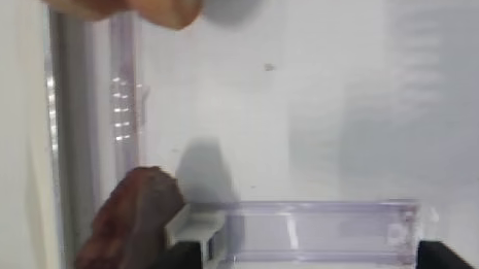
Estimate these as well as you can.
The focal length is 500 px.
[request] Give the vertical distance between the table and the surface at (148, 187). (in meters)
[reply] 0.058 meters.
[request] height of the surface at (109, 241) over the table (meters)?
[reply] 0.088 meters.
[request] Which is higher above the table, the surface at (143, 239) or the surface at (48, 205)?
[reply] The surface at (143, 239).
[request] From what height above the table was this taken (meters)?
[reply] 0.263 meters.
